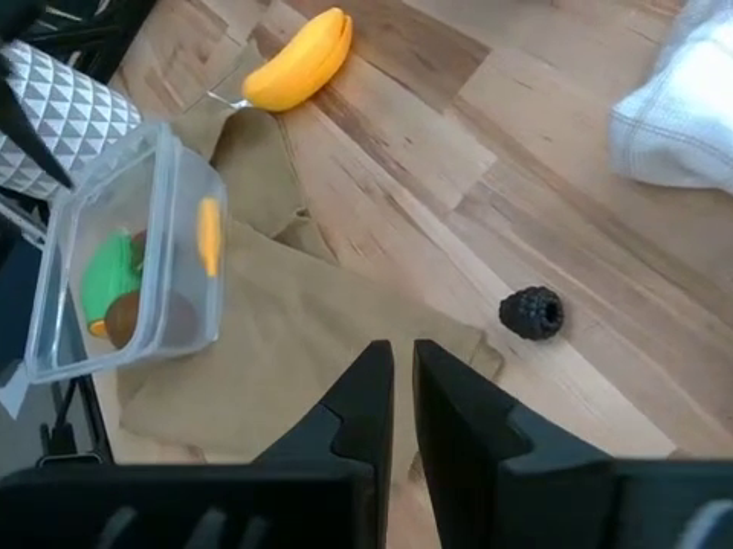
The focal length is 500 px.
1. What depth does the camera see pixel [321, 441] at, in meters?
0.063 m
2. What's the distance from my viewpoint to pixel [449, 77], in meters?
0.286 m
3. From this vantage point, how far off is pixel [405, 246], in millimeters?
275 mm
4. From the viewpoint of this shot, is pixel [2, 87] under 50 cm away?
yes
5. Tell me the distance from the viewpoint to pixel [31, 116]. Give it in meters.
0.413 m
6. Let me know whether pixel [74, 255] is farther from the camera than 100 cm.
no
